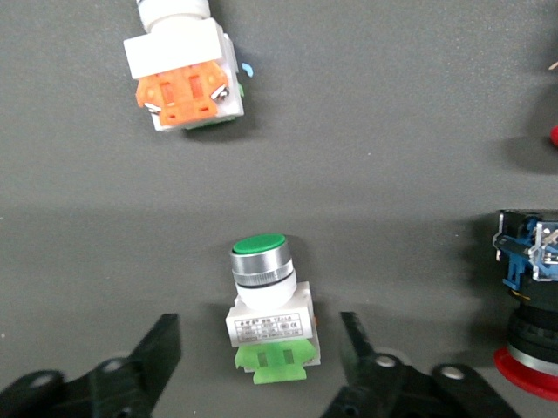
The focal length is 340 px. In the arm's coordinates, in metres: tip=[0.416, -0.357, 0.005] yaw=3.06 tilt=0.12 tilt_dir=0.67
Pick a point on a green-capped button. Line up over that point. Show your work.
Green-capped button: pixel (264, 321)
Going straight down, the gripper lands at: (260, 340)
Offset right in the picture ≈ 0.005 m
Offset up in the picture ≈ 0.017 m
Picture right, in the arm's axes = (cos(yaw), sin(yaw)) = (cos(3.06), sin(3.06)) = (-0.997, 0.082)
Picture up, in the arm's axes = (-sin(yaw), cos(yaw)) = (-0.082, -0.997)
Move = offset right × picture right + offset up × picture up = 0.005 × (-0.997, 0.082) + 0.017 × (-0.082, -0.997) = (-0.006, -0.017) m
New position = tip + move = (0.416, -0.357) + (-0.006, -0.017) = (0.410, -0.374) m
Distance to move = √((-0.006)² + (-0.017)²) = 0.018 m
Lined up before moving (within 0.02 m)? 0.018 < 0.02, so yes
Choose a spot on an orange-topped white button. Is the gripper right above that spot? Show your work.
Orange-topped white button: pixel (187, 80)
Going straight down, the gripper lands at: (260, 340)
Offset right in the picture ≈ -0.023 m
Offset up in the picture ≈ 0.118 m
Picture right, in the arm's axes = (cos(yaw), sin(yaw)) = (cos(3.06), sin(3.06)) = (-0.997, 0.082)
Picture up, in the arm's axes = (-sin(yaw), cos(yaw)) = (-0.082, -0.997)
Move = offset right × picture right + offset up × picture up = -0.023 × (-0.997, 0.082) + 0.118 × (-0.082, -0.997) = (0.013, -0.120) m
New position = tip + move = (0.416, -0.357) + (0.013, -0.120) = (0.429, -0.477) m
Distance to move = √(0.013² + (-0.120)²) = 0.121 m
Lined up (within 0.02 m)? 0.121 ≥ 0.02, so no
